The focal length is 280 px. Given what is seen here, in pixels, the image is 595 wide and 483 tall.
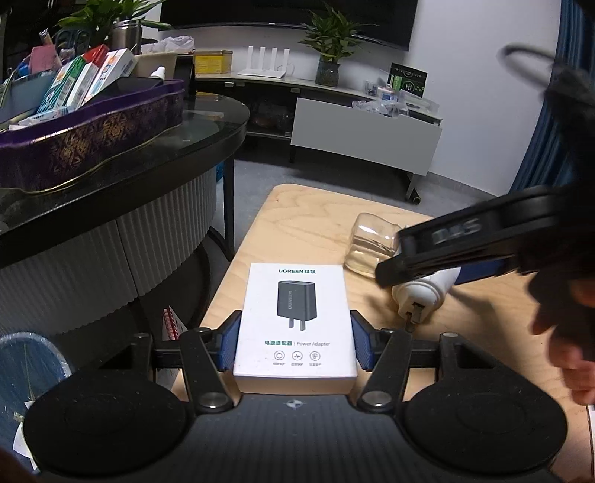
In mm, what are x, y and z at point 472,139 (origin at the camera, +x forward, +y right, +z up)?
(1314, 1049, 696)

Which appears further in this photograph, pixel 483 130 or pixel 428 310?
pixel 483 130

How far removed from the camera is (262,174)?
4.090 feet

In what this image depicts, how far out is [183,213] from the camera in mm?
399

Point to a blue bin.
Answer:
[26, 368]

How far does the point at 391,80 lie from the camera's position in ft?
3.779

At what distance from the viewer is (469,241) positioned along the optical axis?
0.374ft

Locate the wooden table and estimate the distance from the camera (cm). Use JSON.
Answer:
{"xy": [308, 219], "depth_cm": 30.6}

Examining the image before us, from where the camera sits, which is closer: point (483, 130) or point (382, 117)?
point (382, 117)

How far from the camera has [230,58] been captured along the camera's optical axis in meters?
1.199

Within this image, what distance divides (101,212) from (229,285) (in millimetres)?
144

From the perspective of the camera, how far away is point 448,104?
4.027ft

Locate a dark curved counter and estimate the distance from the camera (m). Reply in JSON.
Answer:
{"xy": [148, 160], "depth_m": 0.255}

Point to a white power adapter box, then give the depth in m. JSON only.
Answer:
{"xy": [295, 319], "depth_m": 0.135}

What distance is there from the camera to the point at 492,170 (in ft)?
4.573

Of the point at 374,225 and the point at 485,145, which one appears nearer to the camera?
the point at 374,225

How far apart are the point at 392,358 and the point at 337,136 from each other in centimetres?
109.7

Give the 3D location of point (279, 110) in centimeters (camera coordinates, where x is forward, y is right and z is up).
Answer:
(115.6, -8.0, 66.8)

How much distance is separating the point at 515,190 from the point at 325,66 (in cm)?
129.3

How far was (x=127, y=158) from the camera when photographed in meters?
0.249

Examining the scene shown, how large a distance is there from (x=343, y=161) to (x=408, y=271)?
1462 mm
